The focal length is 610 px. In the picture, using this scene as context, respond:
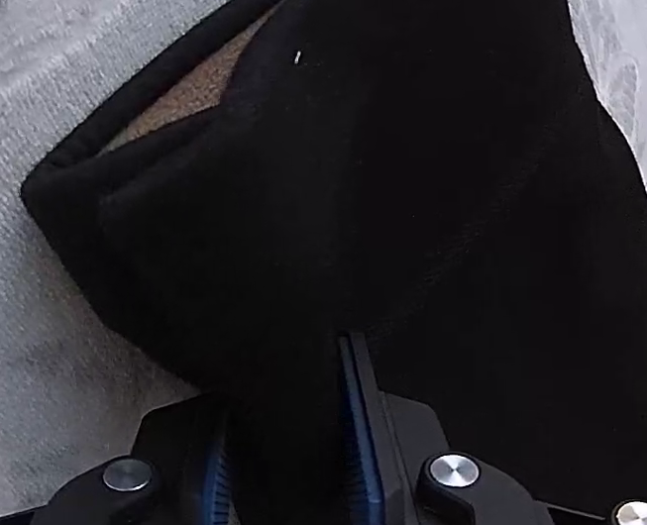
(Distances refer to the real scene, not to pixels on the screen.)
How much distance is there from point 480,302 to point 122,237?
117 millimetres

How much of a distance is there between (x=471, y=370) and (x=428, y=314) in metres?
0.029

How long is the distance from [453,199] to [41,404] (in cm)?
11.3

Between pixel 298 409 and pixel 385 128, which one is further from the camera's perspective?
pixel 385 128

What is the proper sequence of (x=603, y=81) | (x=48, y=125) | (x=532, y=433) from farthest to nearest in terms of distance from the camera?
1. (x=603, y=81)
2. (x=532, y=433)
3. (x=48, y=125)

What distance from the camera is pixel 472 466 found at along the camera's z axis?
0.084 m

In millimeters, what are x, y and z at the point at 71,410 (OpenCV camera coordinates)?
(-45, 28, 103)

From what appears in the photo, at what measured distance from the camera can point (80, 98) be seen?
0.331ft

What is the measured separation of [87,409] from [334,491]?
5.2cm

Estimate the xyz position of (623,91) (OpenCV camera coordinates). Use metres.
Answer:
(0.168, -0.090, 0.302)

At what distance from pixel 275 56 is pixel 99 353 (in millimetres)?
63

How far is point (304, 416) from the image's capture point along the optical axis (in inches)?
4.28

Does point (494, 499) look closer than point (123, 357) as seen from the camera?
Yes

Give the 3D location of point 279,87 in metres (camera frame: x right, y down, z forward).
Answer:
(-0.007, -0.030, 0.103)

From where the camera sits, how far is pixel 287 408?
0.351 ft

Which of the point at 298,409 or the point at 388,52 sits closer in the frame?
the point at 298,409

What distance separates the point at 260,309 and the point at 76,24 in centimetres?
6.1

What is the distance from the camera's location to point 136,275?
0.094 meters

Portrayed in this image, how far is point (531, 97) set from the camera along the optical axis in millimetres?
175

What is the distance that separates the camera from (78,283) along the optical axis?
0.100 m

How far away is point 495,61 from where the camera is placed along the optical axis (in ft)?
0.525

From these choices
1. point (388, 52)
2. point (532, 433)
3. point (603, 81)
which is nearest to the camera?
point (388, 52)

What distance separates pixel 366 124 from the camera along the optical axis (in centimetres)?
13.4
